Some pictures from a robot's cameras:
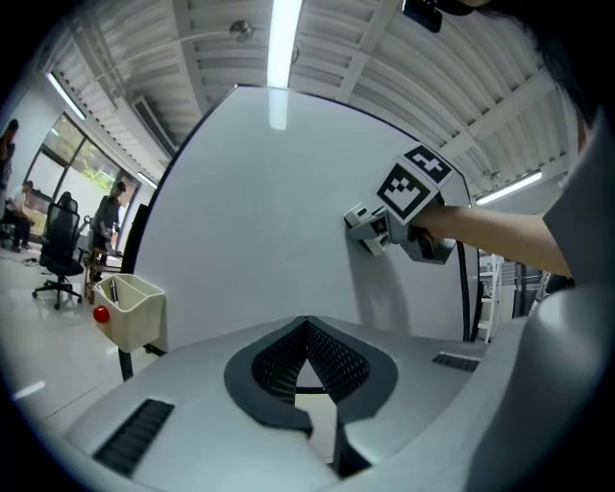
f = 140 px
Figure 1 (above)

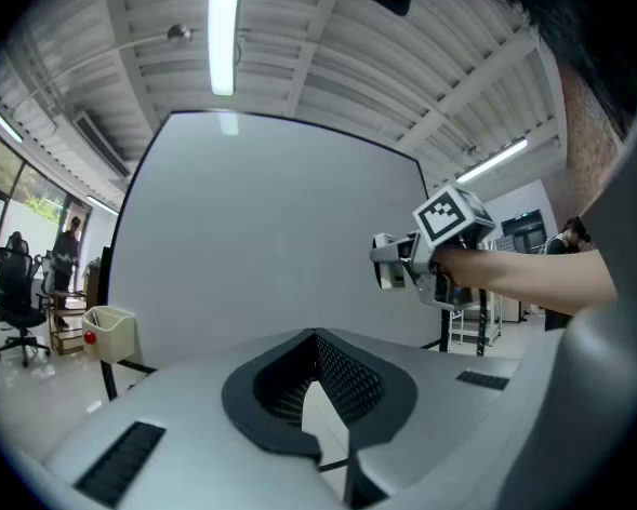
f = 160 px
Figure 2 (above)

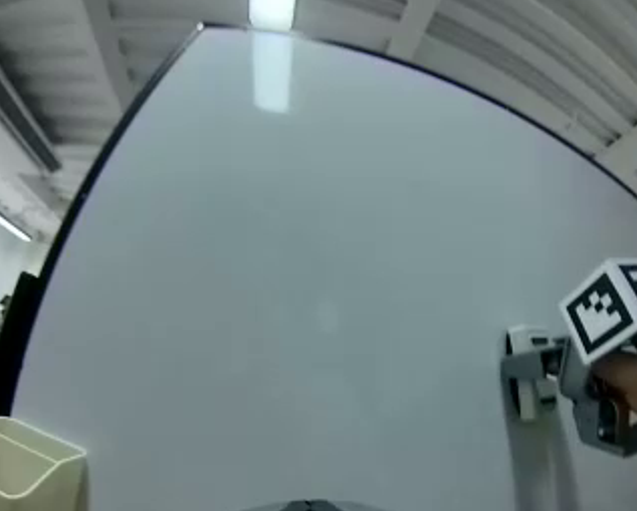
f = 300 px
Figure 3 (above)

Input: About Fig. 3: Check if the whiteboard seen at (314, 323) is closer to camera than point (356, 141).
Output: Yes.
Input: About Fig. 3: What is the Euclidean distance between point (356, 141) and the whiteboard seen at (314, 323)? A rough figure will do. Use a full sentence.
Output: distance from point (356, 141) to the whiteboard seen at (314, 323) is roughly 11 inches
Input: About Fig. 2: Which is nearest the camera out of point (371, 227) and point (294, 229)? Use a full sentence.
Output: Weighing point (371, 227) against point (294, 229) for camera distance, the nearer is point (294, 229).
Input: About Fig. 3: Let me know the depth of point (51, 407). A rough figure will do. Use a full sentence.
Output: From the lens, point (51, 407) is about 9 inches away.
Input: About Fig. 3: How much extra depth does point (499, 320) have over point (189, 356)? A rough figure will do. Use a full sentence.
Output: How much farther point (499, 320) is than point (189, 356) from the camera: 3 inches.
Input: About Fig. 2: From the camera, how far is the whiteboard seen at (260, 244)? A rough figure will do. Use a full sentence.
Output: From the lens, the whiteboard seen at (260, 244) is about 16 inches away.
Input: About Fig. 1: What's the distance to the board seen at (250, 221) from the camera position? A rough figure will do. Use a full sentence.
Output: The board seen at (250, 221) has a depth from the camera of 11 inches.
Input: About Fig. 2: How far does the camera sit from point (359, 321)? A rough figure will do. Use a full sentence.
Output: The estimated depth of point (359, 321) from the camera is 18 inches.
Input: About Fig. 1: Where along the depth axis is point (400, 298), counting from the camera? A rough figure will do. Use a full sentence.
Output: In camera coordinates, point (400, 298) has a depth of 12 inches.
